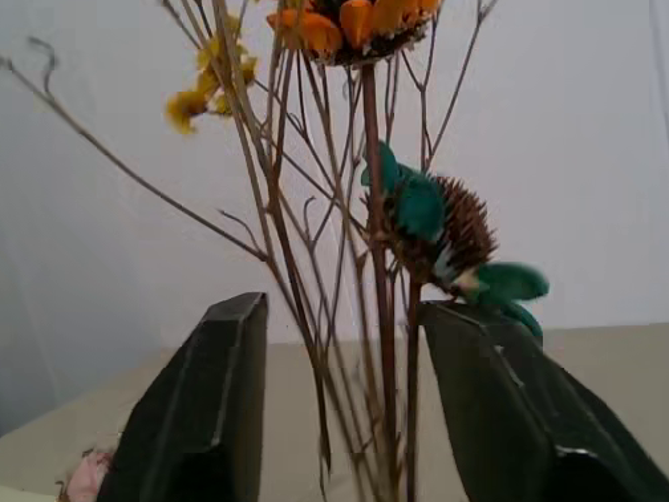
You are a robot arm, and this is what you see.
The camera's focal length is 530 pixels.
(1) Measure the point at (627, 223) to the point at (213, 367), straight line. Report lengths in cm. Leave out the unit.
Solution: 62
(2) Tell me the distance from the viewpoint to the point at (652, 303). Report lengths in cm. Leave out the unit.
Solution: 59
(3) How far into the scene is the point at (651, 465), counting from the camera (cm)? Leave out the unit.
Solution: 6
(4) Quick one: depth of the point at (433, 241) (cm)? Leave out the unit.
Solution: 10
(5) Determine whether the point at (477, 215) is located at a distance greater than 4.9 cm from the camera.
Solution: Yes.
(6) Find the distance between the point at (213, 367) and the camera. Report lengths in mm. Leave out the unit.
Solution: 69
